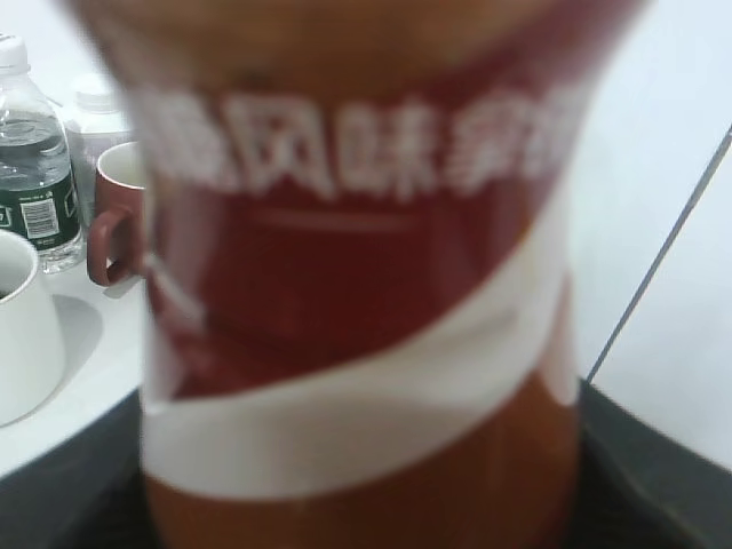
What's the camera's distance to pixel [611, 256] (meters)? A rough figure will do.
Approximately 0.39 meters.
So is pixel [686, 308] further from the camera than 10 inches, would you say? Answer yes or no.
yes
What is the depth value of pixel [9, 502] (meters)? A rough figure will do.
I'd estimate 0.06 meters.
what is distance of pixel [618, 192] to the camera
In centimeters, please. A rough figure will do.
Roughly 37 centimeters.
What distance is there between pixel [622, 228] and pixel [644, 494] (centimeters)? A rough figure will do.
Around 35 centimeters, point to point.
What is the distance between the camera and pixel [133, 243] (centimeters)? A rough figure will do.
Estimated at 41 centimeters.
